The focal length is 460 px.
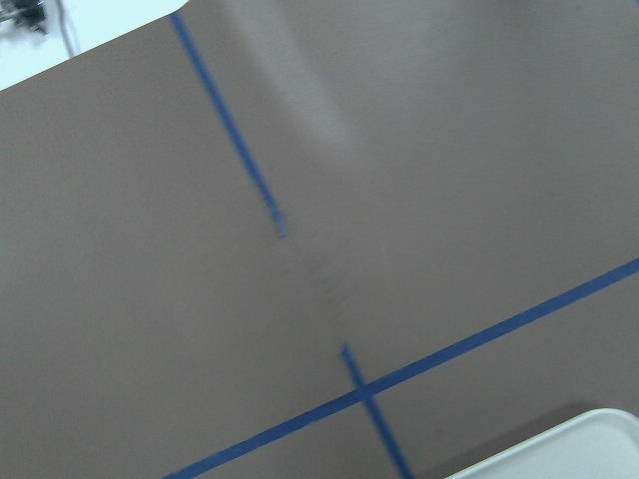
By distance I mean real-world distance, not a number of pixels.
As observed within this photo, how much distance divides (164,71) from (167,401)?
11.91 inches

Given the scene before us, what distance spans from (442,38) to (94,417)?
450mm

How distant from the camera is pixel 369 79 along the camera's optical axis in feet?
1.391

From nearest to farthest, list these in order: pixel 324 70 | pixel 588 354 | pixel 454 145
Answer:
pixel 588 354 < pixel 454 145 < pixel 324 70

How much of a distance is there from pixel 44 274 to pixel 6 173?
0.363ft

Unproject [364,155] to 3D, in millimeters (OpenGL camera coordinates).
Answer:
(40, 77, -410)

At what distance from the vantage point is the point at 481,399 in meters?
0.359

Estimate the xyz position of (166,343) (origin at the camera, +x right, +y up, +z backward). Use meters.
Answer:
(-0.129, -0.086, -0.391)

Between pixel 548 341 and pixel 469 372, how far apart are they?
66 millimetres

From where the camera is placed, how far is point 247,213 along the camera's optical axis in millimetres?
408

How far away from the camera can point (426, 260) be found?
0.386 m

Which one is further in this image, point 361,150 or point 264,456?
point 361,150

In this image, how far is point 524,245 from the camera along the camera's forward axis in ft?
1.251

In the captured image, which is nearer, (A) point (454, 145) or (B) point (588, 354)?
(B) point (588, 354)

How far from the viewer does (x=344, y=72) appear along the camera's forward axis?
16.84 inches

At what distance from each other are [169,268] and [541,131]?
0.343 metres

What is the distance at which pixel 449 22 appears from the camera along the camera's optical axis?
1.407ft

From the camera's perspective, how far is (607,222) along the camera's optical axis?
37.9 centimetres

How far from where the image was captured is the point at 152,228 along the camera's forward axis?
1.356ft

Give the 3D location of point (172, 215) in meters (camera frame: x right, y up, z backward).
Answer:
(-0.132, 0.024, -0.414)

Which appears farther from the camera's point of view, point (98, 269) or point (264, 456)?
point (98, 269)

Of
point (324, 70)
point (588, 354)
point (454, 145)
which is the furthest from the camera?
point (324, 70)

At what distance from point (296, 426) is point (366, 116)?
0.271 meters
